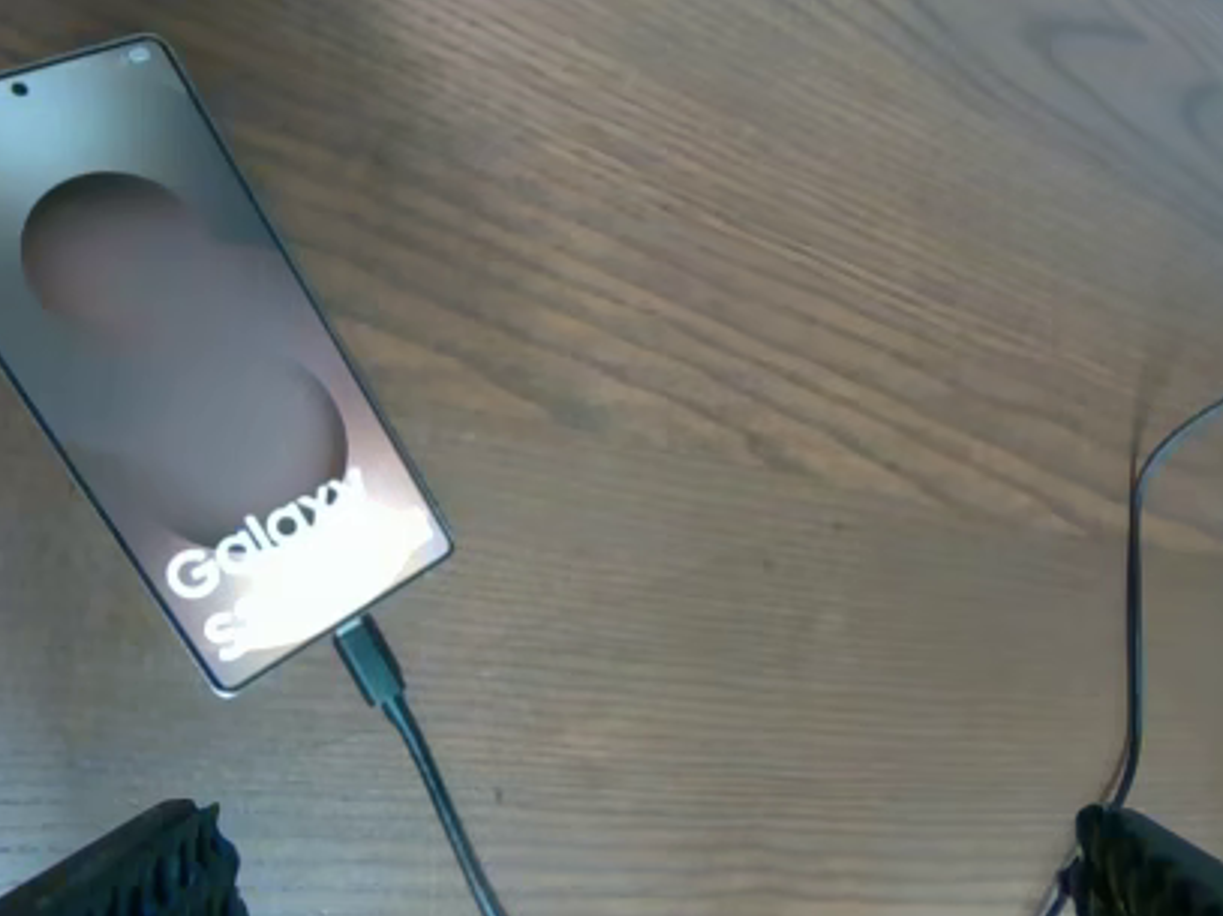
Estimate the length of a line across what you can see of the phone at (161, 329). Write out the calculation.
True size ≈ 7.5 cm
Edges: (35, 410), (284, 252)
Size in pixels = √((284 - 35)² + (410 - 252)²) = 295 px
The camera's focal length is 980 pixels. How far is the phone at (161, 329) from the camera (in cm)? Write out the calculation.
Depth = focal length × true size / size in pixels = 980 × 7.5 / 295 = 24.9 cm
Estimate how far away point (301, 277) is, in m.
0.28
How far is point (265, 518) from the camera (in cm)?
26.6
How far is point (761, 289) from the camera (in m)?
0.38
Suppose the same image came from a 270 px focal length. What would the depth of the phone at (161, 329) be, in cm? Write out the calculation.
Depth = focal length × true size / size in pixels = 270 × 7.5 / 295 = 6.9 cm
